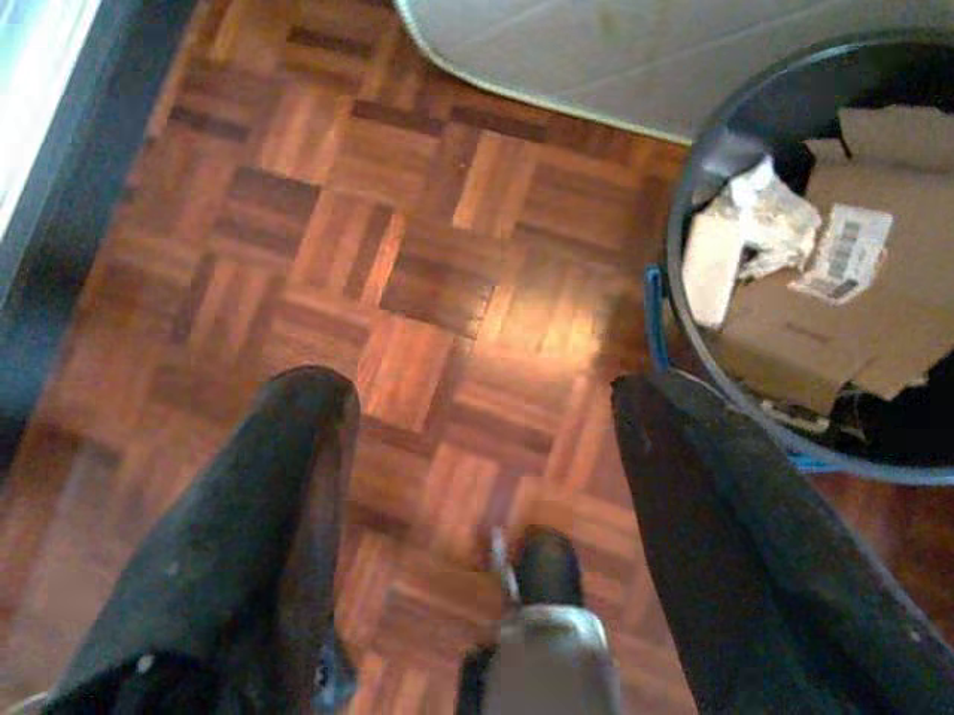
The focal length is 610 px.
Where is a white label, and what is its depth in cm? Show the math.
Pixel: (850, 252)
Opposite edges: (821, 298), (871, 210)
Size in pixels = √((871 − 821)² + (298 − 210)²) = 101 px
Real size ≈ 7.8 cm
Depth = focal length × real size / size in pixels = 610 × 7.8 / 101 = 47.1 cm
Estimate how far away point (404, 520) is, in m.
0.67
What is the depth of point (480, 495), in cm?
66.6
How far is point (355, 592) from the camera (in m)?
0.67
